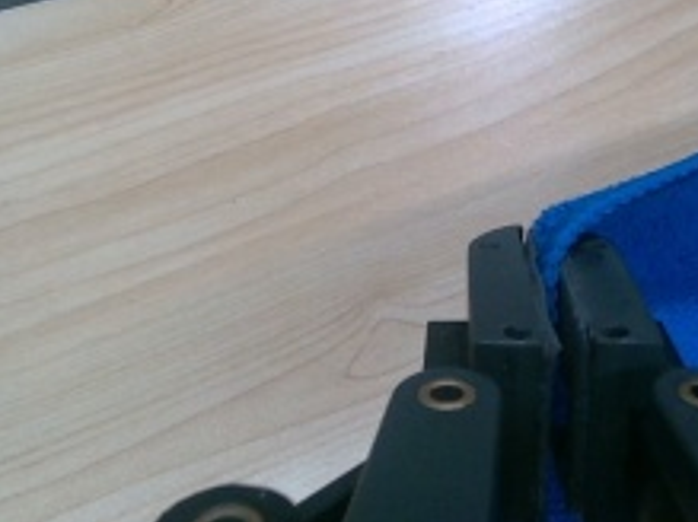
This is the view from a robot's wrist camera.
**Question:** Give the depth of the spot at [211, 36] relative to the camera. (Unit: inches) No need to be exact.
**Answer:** 10 inches

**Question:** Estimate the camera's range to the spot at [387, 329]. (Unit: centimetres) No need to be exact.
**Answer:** 20 centimetres

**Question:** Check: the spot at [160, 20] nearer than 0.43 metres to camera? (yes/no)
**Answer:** Yes

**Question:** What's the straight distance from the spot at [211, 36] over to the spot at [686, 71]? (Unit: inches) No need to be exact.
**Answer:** 7 inches

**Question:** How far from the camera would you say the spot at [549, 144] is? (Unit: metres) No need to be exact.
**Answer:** 0.23 metres

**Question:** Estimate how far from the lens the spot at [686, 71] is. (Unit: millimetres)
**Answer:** 244 millimetres

